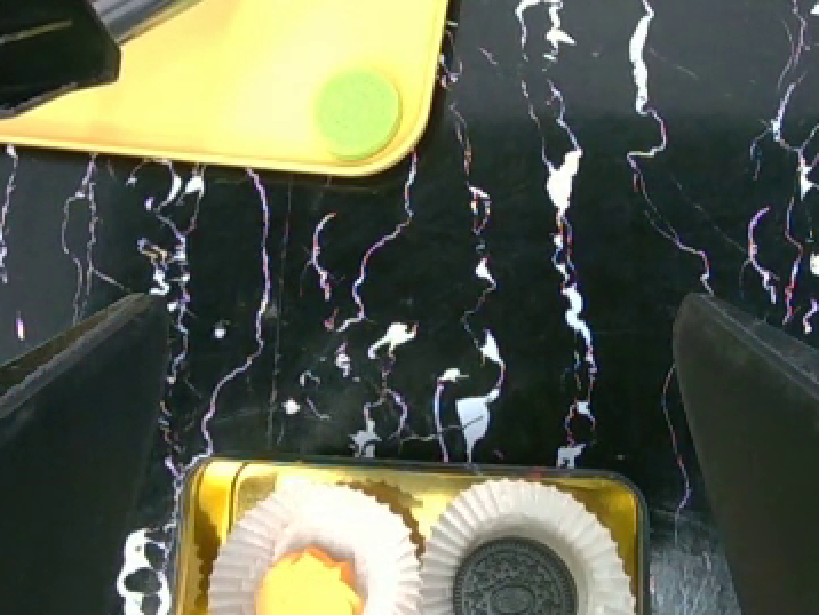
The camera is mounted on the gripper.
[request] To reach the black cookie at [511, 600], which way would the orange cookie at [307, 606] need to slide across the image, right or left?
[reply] right
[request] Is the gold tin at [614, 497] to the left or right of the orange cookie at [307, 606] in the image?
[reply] right
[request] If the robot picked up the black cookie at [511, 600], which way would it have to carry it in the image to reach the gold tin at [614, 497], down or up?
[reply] up
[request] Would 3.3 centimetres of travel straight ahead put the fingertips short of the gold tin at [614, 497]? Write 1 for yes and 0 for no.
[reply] 1
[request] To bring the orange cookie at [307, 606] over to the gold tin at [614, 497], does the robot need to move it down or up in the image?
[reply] up
